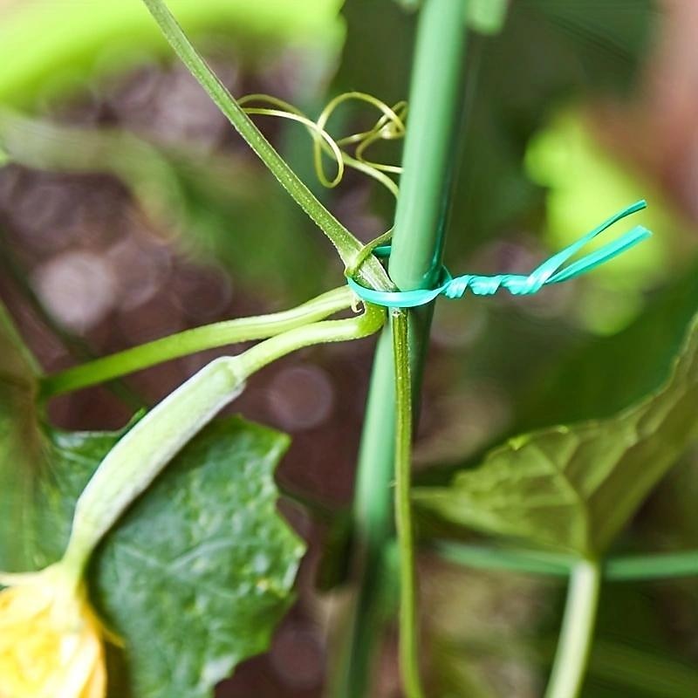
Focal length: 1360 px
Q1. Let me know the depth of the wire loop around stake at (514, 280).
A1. I'd estimate 29 cm.

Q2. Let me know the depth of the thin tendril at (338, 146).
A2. I'd estimate 33 cm.

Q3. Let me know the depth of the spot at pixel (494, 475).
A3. I'd estimate 35 cm.

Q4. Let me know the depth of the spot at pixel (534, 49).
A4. I'd estimate 42 cm.

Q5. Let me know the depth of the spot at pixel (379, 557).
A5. I'd estimate 38 cm.

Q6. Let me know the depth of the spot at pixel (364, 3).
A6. I'd estimate 36 cm.

